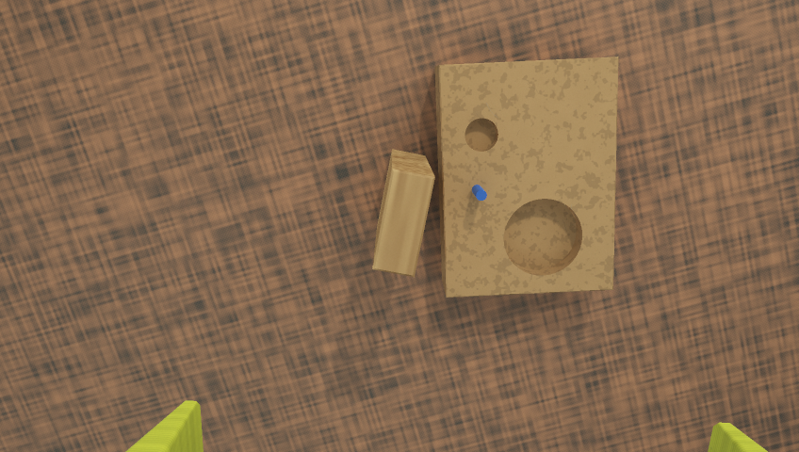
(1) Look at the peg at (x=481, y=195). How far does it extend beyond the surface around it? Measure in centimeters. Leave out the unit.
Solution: 1.6
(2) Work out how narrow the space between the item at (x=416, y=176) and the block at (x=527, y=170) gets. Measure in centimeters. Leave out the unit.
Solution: 0.6
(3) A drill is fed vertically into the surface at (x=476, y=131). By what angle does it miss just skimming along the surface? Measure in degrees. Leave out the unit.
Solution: 90
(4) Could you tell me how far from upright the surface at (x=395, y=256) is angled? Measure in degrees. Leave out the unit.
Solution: 90
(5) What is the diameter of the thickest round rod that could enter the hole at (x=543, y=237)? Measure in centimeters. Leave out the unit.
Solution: 3.6
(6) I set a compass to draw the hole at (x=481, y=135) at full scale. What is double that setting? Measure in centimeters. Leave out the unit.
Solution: 1.5
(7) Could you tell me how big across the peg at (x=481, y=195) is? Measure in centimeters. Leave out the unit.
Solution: 0.5
